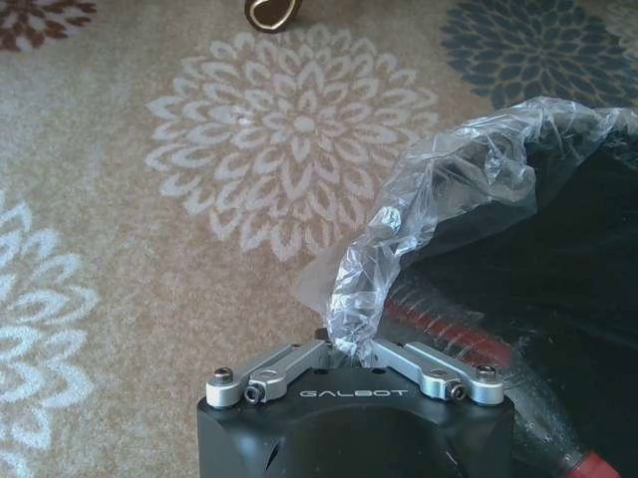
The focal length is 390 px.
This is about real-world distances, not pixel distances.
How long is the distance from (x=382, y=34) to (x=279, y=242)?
43.8 cm

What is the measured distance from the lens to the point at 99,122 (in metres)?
0.551

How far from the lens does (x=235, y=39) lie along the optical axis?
2.110 feet

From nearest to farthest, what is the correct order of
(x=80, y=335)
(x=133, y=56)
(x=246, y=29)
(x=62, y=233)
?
(x=80, y=335) < (x=62, y=233) < (x=133, y=56) < (x=246, y=29)

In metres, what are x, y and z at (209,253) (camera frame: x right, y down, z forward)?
(-0.138, 0.010, 0.490)

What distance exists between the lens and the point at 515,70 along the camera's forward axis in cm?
68.3

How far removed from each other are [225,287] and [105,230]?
0.556ft

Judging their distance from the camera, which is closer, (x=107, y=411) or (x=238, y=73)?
(x=107, y=411)

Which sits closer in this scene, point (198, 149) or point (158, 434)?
point (158, 434)

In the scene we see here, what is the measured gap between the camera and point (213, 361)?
439 mm

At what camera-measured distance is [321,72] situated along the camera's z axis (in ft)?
2.076

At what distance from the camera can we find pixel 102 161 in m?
0.526

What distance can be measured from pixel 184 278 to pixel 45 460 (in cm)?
22.2

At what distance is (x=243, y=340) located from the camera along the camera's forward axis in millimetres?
452

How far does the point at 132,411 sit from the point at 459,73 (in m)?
0.688

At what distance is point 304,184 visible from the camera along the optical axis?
0.544m

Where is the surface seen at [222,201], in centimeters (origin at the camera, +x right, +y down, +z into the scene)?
(-13.0, -5.8, 52.0)

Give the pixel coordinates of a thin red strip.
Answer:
(448, 333)
